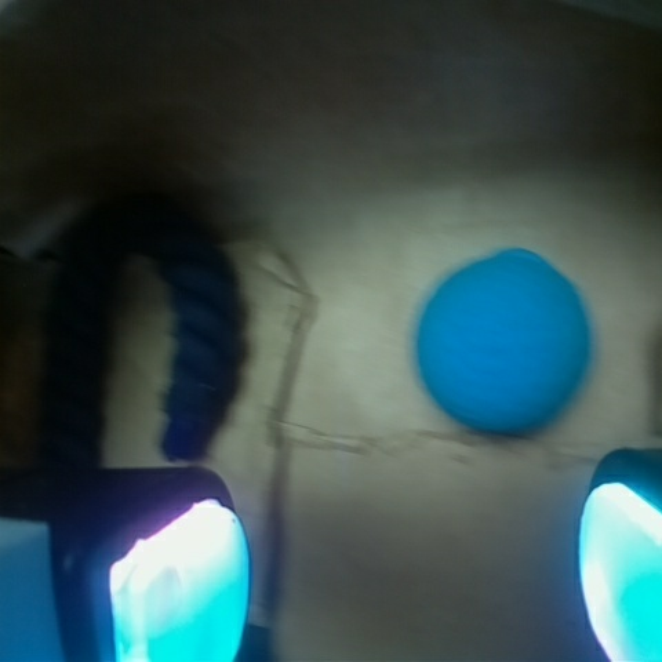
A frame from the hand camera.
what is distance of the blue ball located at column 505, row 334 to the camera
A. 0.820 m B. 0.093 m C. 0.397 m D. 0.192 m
B. 0.093 m
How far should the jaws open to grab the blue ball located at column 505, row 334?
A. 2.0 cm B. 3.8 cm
B. 3.8 cm
